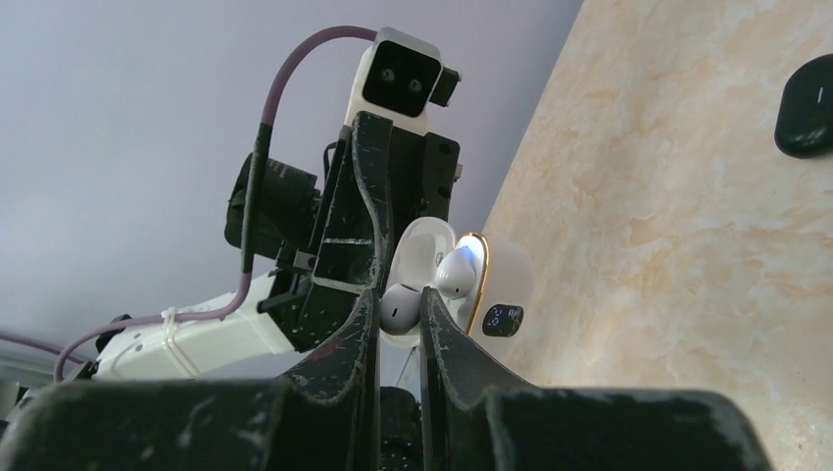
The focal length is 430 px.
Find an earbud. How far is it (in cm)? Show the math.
Position in the image: (455, 277)
Endpoints: (443, 259), (471, 288)
Size in the image = √((471 − 443)² + (288 − 259)²) = 40 px
Physical size ≈ 1.5 cm
Distance = focal length × physical size / size in the image = 430 × 1.5 / 40 = 16.1 cm
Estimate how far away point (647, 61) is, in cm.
45.0
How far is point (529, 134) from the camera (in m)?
0.654
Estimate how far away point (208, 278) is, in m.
0.710
